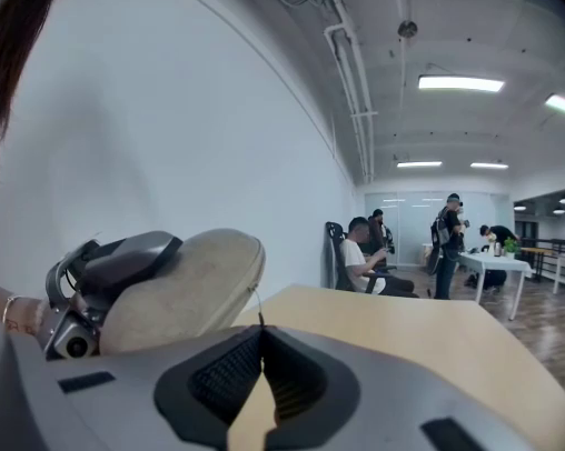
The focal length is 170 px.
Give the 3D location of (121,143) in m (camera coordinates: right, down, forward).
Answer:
(-0.364, -0.202, 0.272)

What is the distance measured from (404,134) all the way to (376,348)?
5.069 meters

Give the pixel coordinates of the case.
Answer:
(186, 287)

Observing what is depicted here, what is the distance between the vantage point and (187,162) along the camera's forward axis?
1.437 ft

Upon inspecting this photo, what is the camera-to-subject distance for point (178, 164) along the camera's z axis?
1.354 feet

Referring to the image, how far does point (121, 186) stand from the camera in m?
0.280

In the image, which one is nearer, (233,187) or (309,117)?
(233,187)

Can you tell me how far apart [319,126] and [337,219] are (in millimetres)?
1224

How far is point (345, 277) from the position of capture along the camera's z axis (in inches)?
59.66

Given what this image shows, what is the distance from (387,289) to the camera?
1.396 metres

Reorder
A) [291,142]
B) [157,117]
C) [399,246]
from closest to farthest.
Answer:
[157,117] → [291,142] → [399,246]

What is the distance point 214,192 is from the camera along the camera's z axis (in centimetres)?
52.8

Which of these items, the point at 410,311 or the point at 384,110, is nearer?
the point at 410,311

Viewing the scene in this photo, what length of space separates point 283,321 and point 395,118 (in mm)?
4463

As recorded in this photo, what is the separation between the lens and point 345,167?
3.284 metres

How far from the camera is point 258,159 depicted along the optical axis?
75.5 cm

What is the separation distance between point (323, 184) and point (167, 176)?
1.536 meters

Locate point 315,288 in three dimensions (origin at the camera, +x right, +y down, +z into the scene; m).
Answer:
(0.190, 0.352, 0.906)
